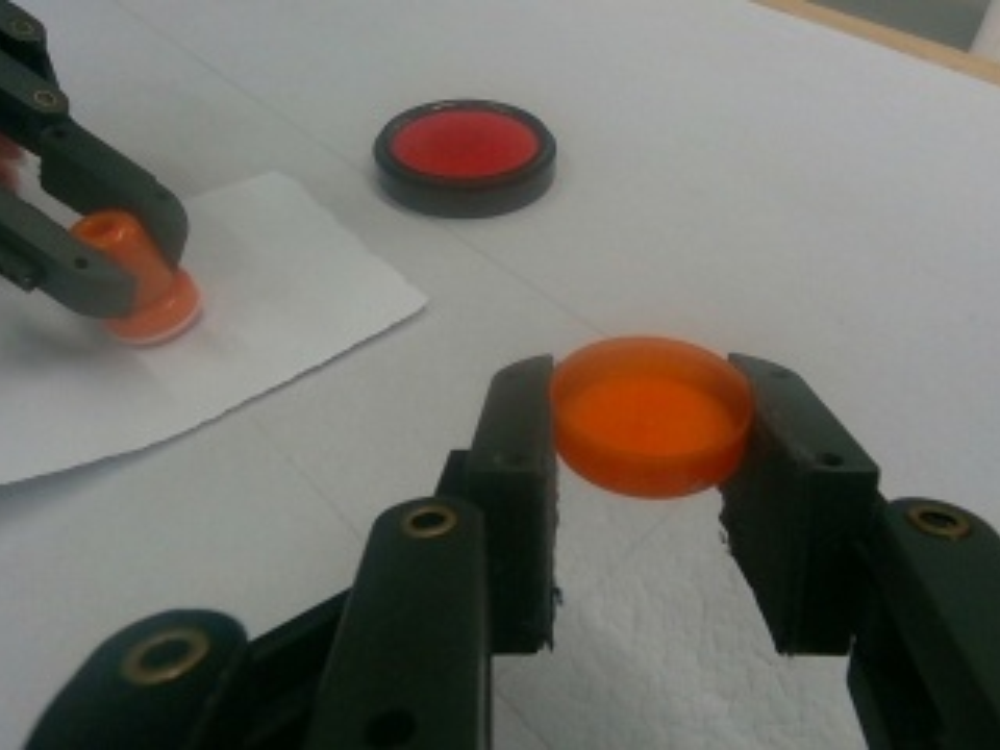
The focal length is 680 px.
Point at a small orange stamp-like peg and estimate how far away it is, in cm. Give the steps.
Position in the image: (110, 229)
Edge pixels: (118, 211), (162, 338)
Size in pixels = sqrt((162 - 118)^2 + (338 - 211)^2) = 134 px
True size: about 3.5 cm
Depth = focal length * true size / size in pixels = 680 * 3.5 / 134 = 17.8 cm
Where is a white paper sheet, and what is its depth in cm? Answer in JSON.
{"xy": [45, 398], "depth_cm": 17.7}
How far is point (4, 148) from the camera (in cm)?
19.2
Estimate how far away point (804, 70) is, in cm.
35.4
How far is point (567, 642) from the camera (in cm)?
14.1
